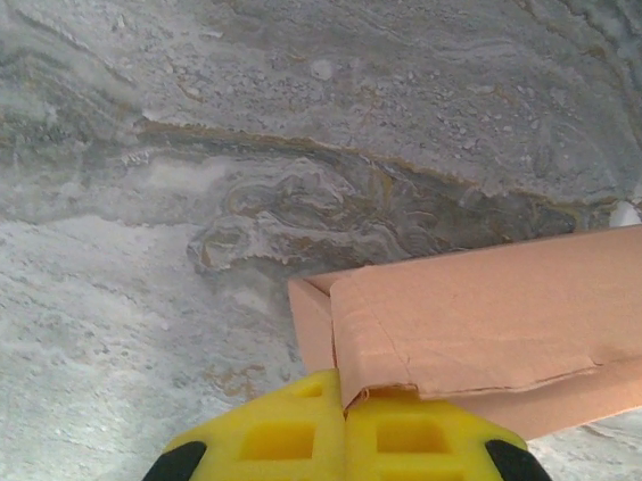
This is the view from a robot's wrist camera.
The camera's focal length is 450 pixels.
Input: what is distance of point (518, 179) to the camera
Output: 22.6 centimeters
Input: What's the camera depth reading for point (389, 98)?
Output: 21.8 centimeters
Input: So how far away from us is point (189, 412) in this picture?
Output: 20.7 centimeters
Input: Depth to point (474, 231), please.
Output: 22.3 centimeters
